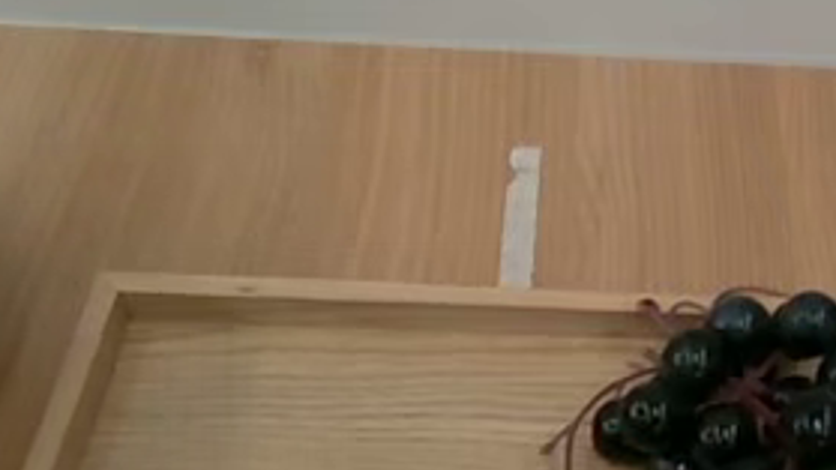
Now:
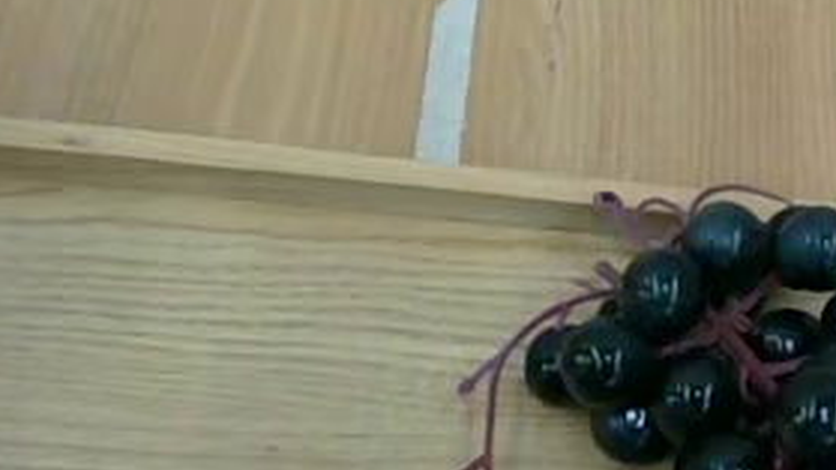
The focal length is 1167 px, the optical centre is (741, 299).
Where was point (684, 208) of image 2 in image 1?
[707, 306]
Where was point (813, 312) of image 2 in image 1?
[811, 374]
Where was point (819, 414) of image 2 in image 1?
[812, 425]
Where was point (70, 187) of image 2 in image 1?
[242, 326]
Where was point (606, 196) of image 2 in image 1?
[646, 302]
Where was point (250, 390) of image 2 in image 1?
[382, 464]
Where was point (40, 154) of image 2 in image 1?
[223, 300]
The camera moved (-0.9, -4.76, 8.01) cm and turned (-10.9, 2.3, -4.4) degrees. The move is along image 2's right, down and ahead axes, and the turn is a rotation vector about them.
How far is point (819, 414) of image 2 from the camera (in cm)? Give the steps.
Same point in image 1: (812, 425)
Lens distortion: small
With the camera's turn undone = (812, 425) rotated by (10.9, -2.3, 4.4) degrees = (764, 206)
Shift in y = 206 − 414 = -208 px
Pixels from centre = 206 − 299 = -93 px
Depth = (focal length × move down − pixels from centre × move ahead) ÷ shift = (1167 × (-4.76) − (-93) × 8.01) ÷ (-208) = (-5554.92 − (-744.93)) ÷ (-208) = -4809.99 ÷ (-208) = 23.1 cm
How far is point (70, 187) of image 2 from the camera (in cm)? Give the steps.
Same point in image 1: (242, 326)
Lens distortion: small
With the camera's turn undone = (242, 326) rotated by (10.9, -2.3, 4.4) degrees = (184, 59)
Shift in y = 59 − 187 = -128 px
Pixels from centre = 59 − 299 = -240 px
Depth = (focal length × move down − pixels from centre × move ahead) ÷ shift = (1167 × (-4.76) − (-240) × 8.01) ÷ (-128) = (-5554.92 − (-1922.4)) ÷ (-128) = -3632.52 ÷ (-128) = 28.4 cm
